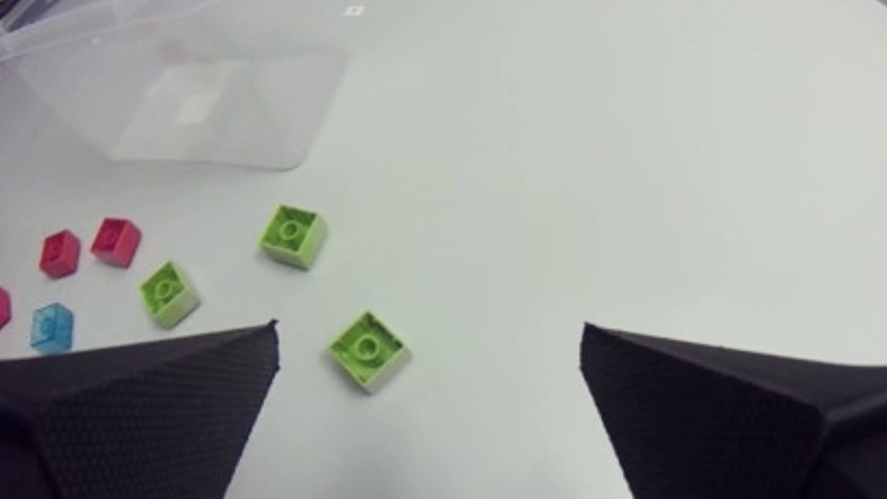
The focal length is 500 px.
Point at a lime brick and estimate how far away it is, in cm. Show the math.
Location: (367, 349)
Edges: (346, 374), (391, 329)
Size in the image = sqrt((391 - 346)**2 + (374 - 329)**2) = 64 px
Actual size ~ 3.5 cm
Depth = focal length * actual size / size in the image = 500 * 3.5 / 64 = 27.3 cm
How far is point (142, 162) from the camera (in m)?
0.40
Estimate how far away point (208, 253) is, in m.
0.33
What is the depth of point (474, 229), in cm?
30.9
